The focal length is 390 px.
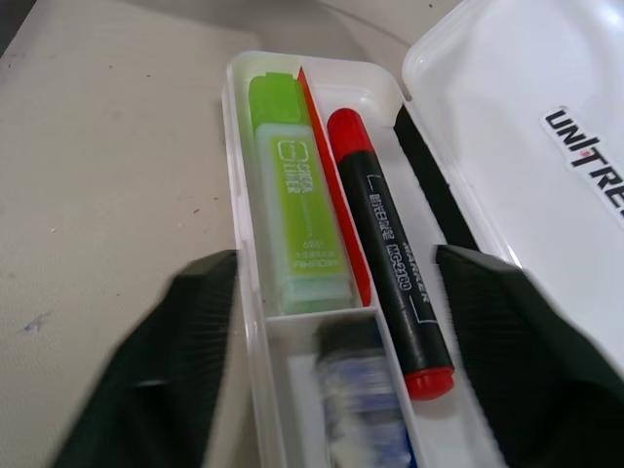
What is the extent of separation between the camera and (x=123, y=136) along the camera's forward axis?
16.8cm

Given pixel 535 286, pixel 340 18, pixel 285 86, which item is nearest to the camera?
pixel 535 286

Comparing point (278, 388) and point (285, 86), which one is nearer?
point (278, 388)

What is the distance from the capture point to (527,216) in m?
0.145

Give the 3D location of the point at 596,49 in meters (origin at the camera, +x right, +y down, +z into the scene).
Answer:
(0.105, -0.067, 0.138)

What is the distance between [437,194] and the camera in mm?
172

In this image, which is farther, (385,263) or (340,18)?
(340,18)

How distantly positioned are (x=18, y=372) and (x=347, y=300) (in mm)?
100

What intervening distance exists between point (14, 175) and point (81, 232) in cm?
3.9

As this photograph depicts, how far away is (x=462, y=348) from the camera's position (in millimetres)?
92

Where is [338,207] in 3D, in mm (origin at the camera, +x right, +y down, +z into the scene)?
(12, -10, 149)

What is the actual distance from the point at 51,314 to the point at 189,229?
0.175 ft

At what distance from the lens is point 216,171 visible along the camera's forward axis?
16.8 centimetres

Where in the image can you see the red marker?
(391,253)

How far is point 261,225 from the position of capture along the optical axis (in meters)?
0.140

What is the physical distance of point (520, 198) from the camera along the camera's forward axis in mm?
149

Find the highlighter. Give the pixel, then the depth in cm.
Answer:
(296, 194), 14.5 cm

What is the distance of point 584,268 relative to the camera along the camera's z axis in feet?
0.419

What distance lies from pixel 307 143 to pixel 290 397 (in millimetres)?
99
